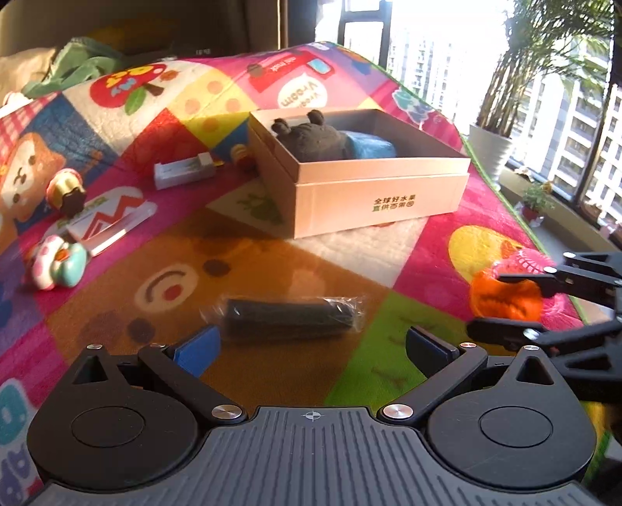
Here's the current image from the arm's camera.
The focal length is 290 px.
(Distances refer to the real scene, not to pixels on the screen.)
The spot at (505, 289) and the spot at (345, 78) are 18.0 in apart.
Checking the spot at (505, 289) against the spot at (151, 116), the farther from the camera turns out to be the spot at (151, 116).
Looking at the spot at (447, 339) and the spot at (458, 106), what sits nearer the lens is the spot at (447, 339).
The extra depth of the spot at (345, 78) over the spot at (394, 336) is 10.9 in.
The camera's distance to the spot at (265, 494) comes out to 1.5 in.
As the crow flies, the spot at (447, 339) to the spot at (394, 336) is 1.5 in.
